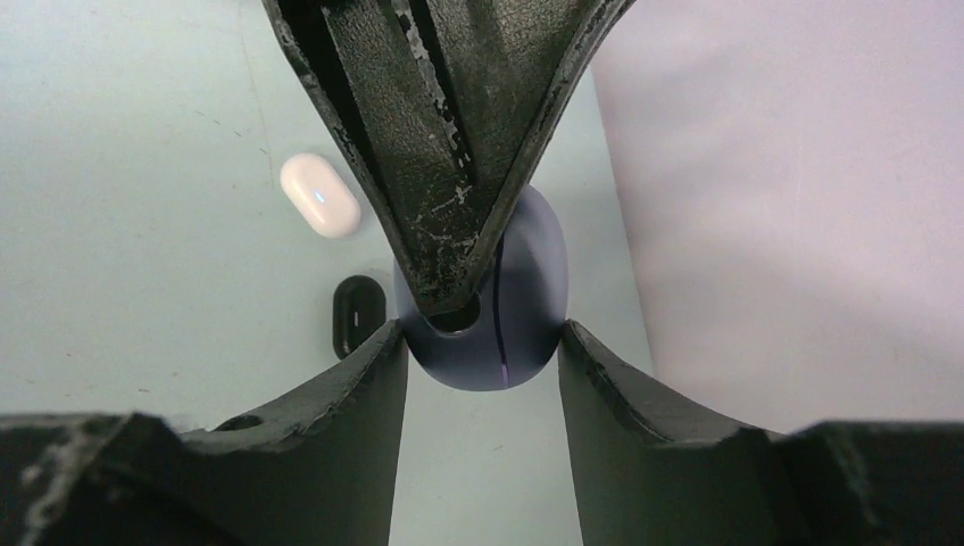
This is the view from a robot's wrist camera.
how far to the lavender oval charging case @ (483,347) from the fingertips 0.8 in
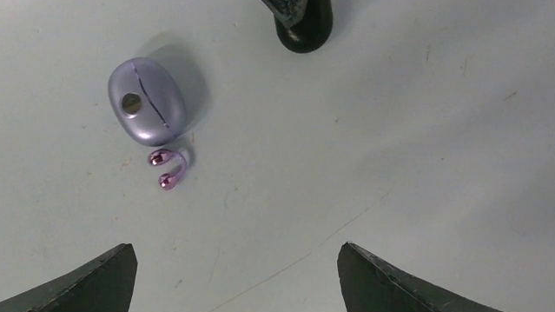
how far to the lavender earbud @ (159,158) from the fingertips 5.7 in
